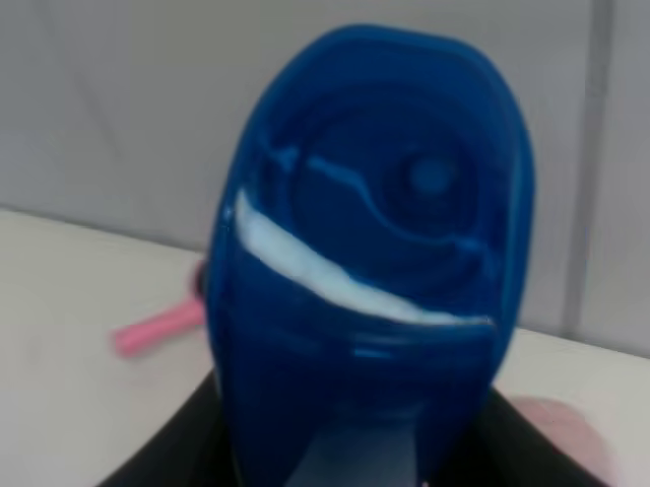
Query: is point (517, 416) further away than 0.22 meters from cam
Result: no
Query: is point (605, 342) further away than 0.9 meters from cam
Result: no
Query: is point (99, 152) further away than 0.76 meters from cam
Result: no
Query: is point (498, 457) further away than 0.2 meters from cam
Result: no
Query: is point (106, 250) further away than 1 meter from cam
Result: no
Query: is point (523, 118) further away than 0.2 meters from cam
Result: yes
